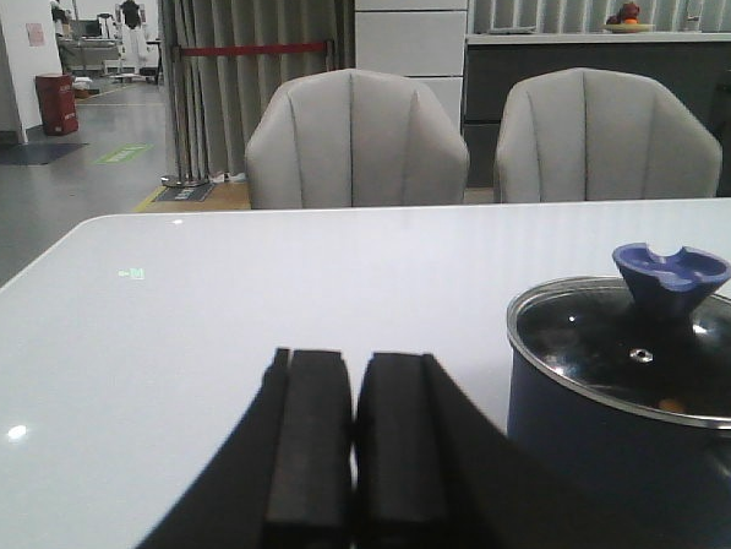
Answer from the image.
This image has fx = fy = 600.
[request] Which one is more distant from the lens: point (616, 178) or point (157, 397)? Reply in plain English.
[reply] I think point (616, 178).
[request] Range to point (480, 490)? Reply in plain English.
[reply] Its depth is about 7.4 cm.
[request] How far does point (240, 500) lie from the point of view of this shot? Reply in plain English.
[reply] About 7.4 cm from the camera.
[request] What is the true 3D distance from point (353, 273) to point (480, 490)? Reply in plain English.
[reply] About 60.5 cm apart.
